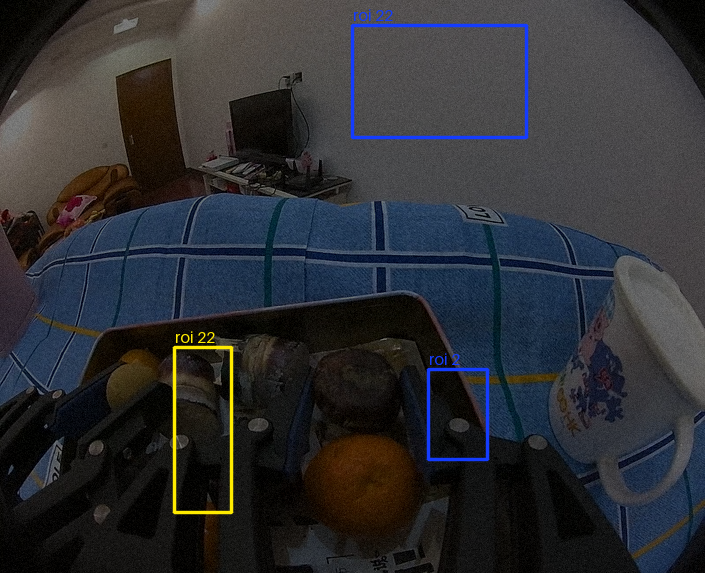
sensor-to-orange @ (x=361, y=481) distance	8.1 centimetres
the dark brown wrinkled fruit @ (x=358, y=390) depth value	10.3 centimetres
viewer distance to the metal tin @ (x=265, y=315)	13.4 centimetres
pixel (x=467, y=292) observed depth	16.4 centimetres
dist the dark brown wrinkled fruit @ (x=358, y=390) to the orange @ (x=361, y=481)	3.6 centimetres
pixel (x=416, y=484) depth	8.3 centimetres
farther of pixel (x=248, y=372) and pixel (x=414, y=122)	Pixel (x=414, y=122)
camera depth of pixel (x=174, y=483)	4.7 centimetres
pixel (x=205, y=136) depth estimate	240.4 centimetres
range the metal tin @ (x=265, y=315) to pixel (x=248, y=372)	3.2 centimetres
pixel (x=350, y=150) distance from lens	127.1 centimetres
